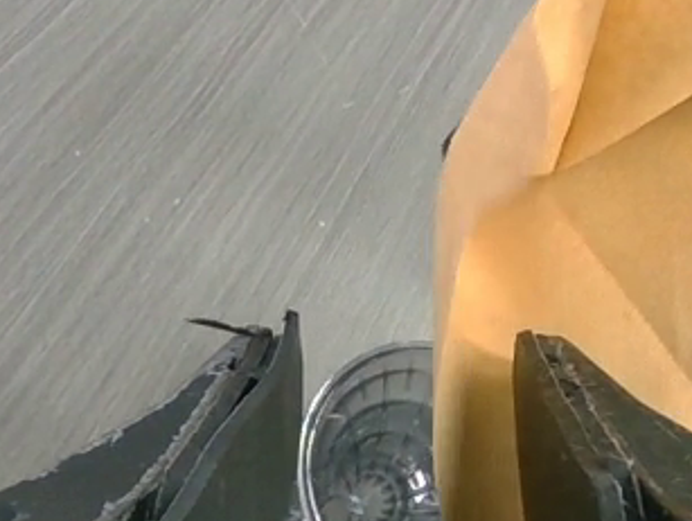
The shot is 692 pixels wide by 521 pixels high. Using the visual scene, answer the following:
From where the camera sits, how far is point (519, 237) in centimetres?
14.9

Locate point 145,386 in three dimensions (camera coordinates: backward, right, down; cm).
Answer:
(-49.8, -10.9, 6.9)

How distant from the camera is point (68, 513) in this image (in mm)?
75

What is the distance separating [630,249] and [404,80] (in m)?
0.513

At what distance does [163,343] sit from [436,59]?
300mm

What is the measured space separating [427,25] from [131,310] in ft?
1.040

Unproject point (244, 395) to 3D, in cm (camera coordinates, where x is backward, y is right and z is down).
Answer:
(-11.4, -1.3, 1.7)

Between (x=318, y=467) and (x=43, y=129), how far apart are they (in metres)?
0.298

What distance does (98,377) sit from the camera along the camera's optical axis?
492mm

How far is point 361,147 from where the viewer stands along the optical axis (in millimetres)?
605

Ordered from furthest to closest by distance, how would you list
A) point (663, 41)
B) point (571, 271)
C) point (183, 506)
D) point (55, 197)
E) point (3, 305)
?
point (55, 197)
point (3, 305)
point (571, 271)
point (663, 41)
point (183, 506)

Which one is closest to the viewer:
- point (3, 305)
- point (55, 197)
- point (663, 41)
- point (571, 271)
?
point (663, 41)

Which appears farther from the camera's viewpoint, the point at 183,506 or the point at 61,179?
the point at 61,179

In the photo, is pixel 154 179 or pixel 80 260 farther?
pixel 154 179

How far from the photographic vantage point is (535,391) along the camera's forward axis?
12.2cm

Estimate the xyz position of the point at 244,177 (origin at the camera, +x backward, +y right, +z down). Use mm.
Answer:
(-568, -63, -53)

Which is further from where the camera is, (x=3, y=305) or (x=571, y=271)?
(x=3, y=305)

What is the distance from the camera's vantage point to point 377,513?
0.400 m

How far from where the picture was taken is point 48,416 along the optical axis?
0.477 meters

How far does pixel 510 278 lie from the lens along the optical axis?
0.486 feet

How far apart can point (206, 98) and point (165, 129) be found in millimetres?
37

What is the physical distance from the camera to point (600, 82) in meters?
0.132

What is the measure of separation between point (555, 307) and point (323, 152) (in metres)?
0.458
